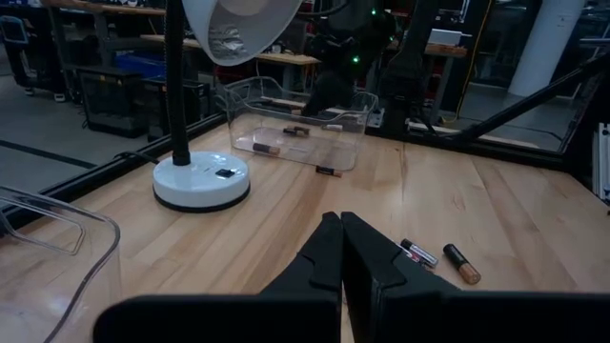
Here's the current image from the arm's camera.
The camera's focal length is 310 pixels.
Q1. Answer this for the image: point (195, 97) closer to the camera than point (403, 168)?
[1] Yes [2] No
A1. [2]

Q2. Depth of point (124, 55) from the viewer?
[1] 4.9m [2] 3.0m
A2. [2]

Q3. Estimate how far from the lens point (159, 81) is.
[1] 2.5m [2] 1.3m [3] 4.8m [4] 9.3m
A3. [1]

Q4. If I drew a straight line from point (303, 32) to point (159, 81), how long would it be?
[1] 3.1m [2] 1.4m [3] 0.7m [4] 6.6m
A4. [2]

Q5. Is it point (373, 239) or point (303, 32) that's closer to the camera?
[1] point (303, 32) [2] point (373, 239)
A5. [2]

